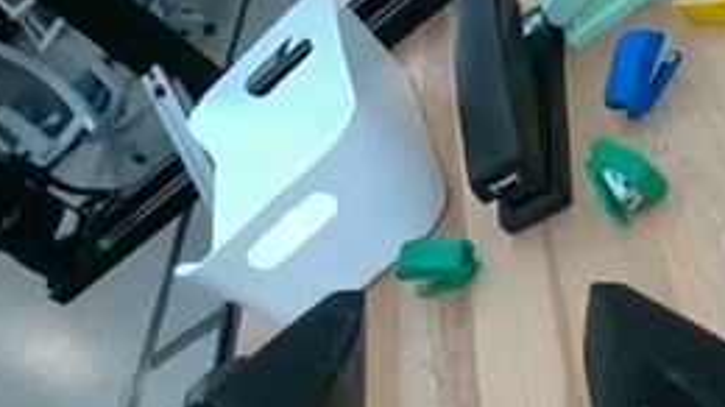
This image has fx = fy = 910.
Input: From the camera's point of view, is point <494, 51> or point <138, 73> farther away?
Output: point <138, 73>
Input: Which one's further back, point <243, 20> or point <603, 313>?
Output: point <243, 20>
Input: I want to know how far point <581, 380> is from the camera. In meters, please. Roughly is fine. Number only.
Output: 0.35
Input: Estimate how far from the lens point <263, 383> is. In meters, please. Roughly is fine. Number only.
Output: 0.08
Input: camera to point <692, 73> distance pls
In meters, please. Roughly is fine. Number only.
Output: 0.40
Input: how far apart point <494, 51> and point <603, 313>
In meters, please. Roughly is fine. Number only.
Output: 0.36
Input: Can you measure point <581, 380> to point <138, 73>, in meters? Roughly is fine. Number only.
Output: 0.43
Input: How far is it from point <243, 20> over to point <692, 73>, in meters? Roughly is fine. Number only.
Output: 3.18
